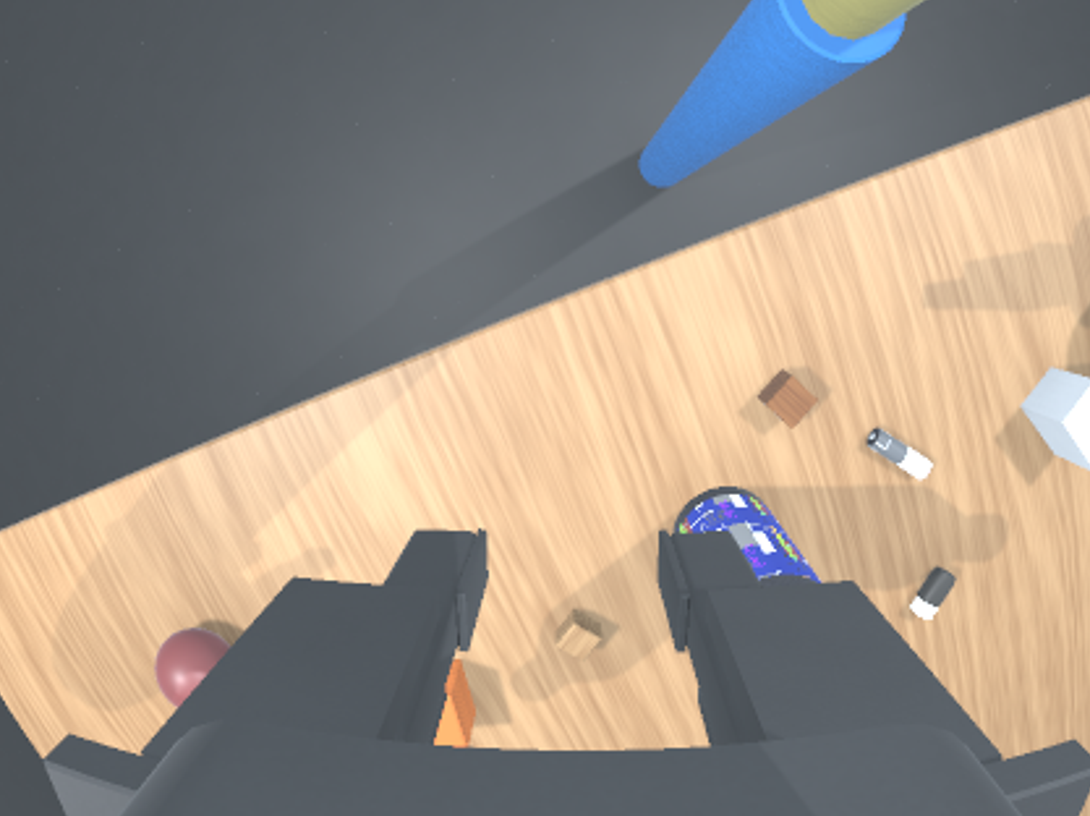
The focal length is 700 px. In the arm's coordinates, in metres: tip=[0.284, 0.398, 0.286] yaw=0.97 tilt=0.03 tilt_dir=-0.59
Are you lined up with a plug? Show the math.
Plug: at (931, 592)
Spot straight below the gripper: (573, 346)
Offset right in the picture ~ 0.257 m
Offset up in the picture ~ -0.175 m
Picture right, in the arm's axes = (cos(yaw), sin(yaw)) = (cos(0.97), sin(0.97)) = (0.565, 0.825)
Picture up, in the arm's axes = (-sin(yaw), cos(yaw)) = (-0.825, 0.565)
Move = offset right * picture right + offset up * picture up = 0.257 * (0.565, 0.825) + (-0.175) * (-0.825, 0.565) = (0.290, 0.113) m
New position = tip + move = (0.284, 0.398) + (0.290, 0.113) = (0.574, 0.511) m
Distance to move = sqrt(0.290**2 + 0.113**2) = 0.311 m
Lined up (within 0.02 m)? 0.311 >= 0.02, so no
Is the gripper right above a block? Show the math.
Block: at (788, 398)
Spot straight below the gripper: (573, 346)
Offset right in the picture ~ 0.129 m
Offset up in the picture ~ -0.028 m
Picture right, in the arm's axes = (cos(yaw), sin(yaw)) = (cos(0.97), sin(0.97)) = (0.565, 0.825)
Picture up, in the arm's axes = (-sin(yaw), cos(yaw)) = (-0.825, 0.565)
Move = offset right * picture right + offset up * picture up = 0.129 * (0.565, 0.825) + (-0.028) * (-0.825, 0.565) = (0.096, 0.091) m
New position = tip + move = (0.284, 0.398) + (0.096, 0.091) = (0.380, 0.489) m
Distance to move = sqrt(0.096**2 + 0.091**2) = 0.132 m
Lined up (within 0.02 m)? 0.132 >= 0.02, so no
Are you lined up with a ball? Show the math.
Ball: at (186, 663)
Spot straight below the gripper: (573, 346)
Offset right in the picture ~ -0.267 m
Offset up in the picture ~ -0.218 m
Picture right, in the arm's axes = (cos(yaw), sin(yaw)) = (cos(0.97), sin(0.97)) = (0.565, 0.825)
Picture up, in the arm's axes = (-sin(yaw), cos(yaw)) = (-0.825, 0.565)
Move = offset right * picture right + offset up * picture up = -0.267 * (0.565, 0.825) + (-0.218) * (-0.825, 0.565) = (0.029, -0.343) m
New position = tip + move = (0.284, 0.398) + (0.029, -0.343) = (0.313, 0.055) m
Distance to move = sqrt(0.029**2 + (-0.343)**2) = 0.344 m
Lined up (within 0.02 m)? 0.344 >= 0.02, so no
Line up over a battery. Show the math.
Battery: at (897, 453)
Spot straight below the gripper: (573, 346)
Offset right in the picture ~ 0.213 m
Offset up in the picture ~ -0.069 m
Picture right, in the arm's axes = (cos(yaw), sin(yaw)) = (cos(0.97), sin(0.97)) = (0.565, 0.825)
Picture up, in the arm's axes = (-sin(yaw), cos(yaw)) = (-0.825, 0.565)
Move = offset right * picture right + offset up * picture up = 0.213 * (0.565, 0.825) + (-0.069) * (-0.825, 0.565) = (0.177, 0.137) m
New position = tip + move = (0.284, 0.398) + (0.177, 0.137) = (0.461, 0.535) m
Distance to move = sqrt(0.177**2 + 0.137**2) = 0.224 m
Already lined up (within 0.02 m)? 0.224 >= 0.02, so no
